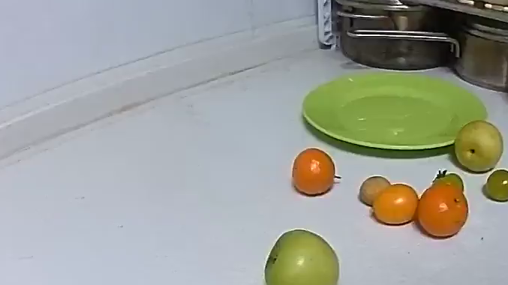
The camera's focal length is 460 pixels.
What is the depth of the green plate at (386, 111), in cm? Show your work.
Physical span ≈ 22.4 cm
Edges: (302, 105), (486, 116)
Apparent span = √((486 − 302)² + (116 − 105)²) = 184 px
Depth = focal length × physical span / apparent span = 460 × 22.4 / 184 = 56.0 cm
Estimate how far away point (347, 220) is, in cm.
39.4
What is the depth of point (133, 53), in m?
0.622
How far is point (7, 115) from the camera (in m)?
0.528
